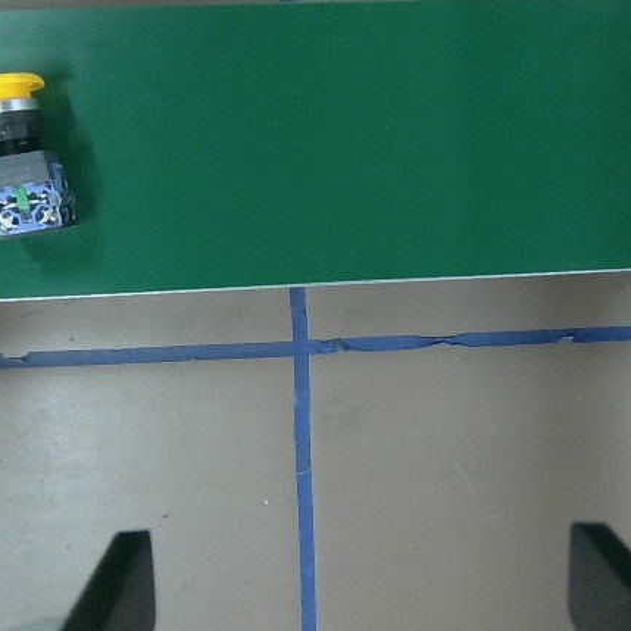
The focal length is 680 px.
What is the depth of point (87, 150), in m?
0.364
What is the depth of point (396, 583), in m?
0.472
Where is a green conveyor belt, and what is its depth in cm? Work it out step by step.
Position in the image: (249, 146)
Edges: (297, 5), (308, 281)
Size in pixels = √((308 - 297)² + (281 - 5)²) = 276 px
Physical size ≈ 14.6 cm
Distance = focal length · physical size / size in pixels = 680 · 14.6 / 276 = 36.0 cm
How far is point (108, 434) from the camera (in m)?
0.450
